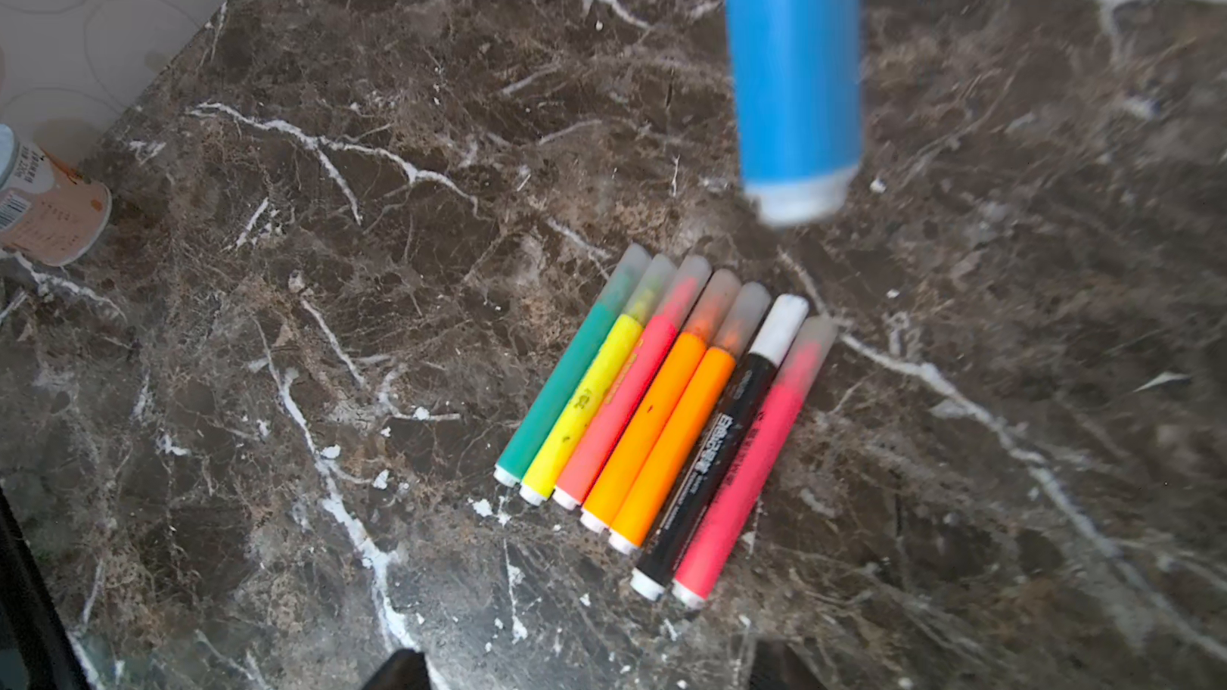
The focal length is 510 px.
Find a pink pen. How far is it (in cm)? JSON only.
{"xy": [745, 479], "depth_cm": 22.3}
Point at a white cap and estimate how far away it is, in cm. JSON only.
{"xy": [790, 306], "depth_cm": 23.9}
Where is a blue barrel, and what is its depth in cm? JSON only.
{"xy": [821, 138], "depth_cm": 6.8}
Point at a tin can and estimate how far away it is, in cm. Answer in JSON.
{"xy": [9, 192], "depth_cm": 35.4}
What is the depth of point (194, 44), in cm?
45.4
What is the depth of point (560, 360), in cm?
26.1
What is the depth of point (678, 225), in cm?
28.3
